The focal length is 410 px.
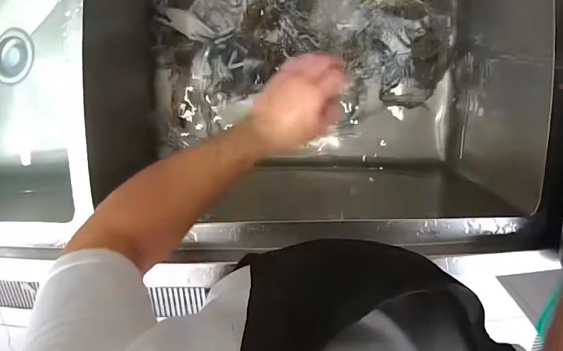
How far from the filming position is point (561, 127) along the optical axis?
469 millimetres

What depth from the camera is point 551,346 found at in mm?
330

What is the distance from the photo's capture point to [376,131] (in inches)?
31.36

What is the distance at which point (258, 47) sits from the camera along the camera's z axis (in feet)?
2.36

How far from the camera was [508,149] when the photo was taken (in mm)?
607

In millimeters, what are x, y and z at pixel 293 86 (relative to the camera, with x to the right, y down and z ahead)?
(14, -106, 484)

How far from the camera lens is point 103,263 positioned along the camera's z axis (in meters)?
0.31

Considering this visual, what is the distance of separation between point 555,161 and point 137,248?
21.15 inches

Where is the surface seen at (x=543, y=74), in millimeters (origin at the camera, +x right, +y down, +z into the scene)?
(372, -153, 494)

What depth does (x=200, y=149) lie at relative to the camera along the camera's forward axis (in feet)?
1.43

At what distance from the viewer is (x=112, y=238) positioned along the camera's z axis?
36.6 centimetres

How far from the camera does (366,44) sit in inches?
28.09

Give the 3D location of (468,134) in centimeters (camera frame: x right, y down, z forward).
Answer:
(35.7, -8.3, 73.6)
